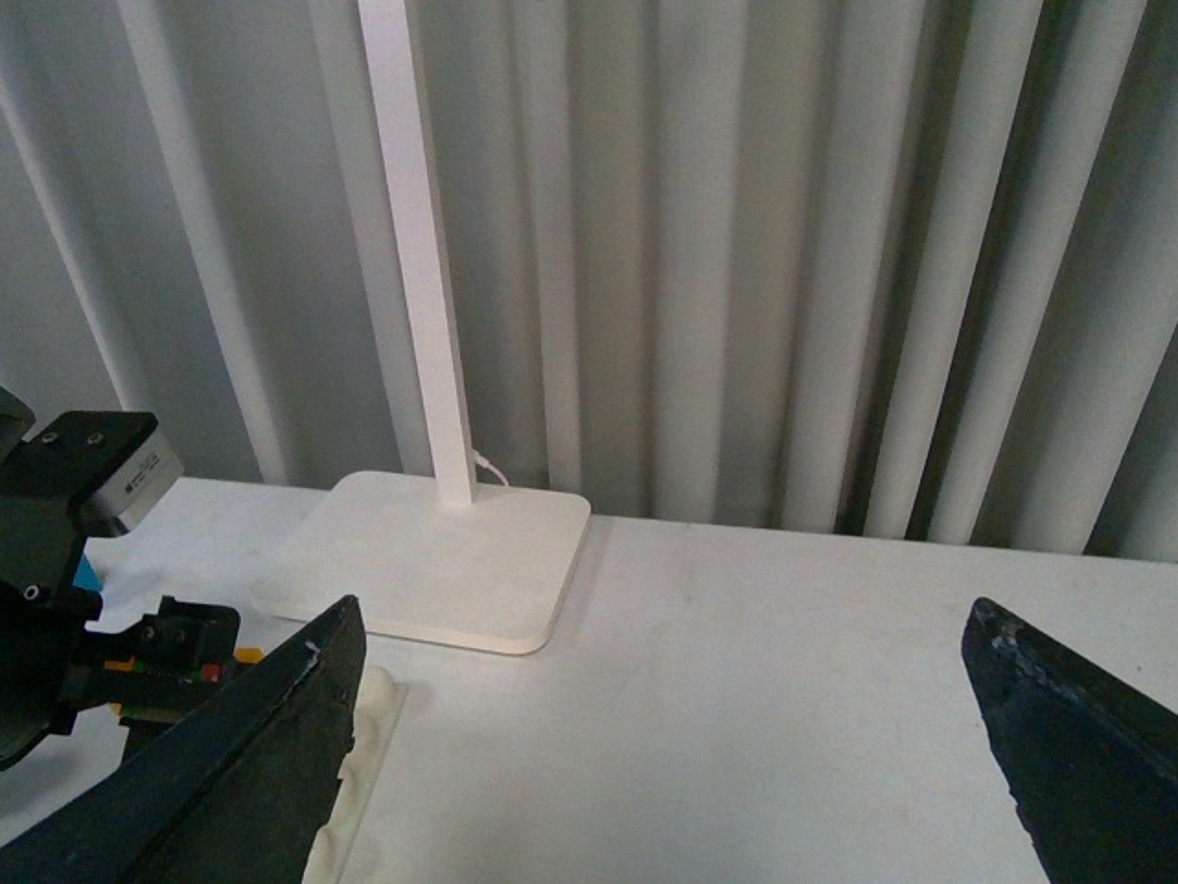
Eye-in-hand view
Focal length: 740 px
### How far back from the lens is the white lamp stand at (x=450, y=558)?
~0.507 metres

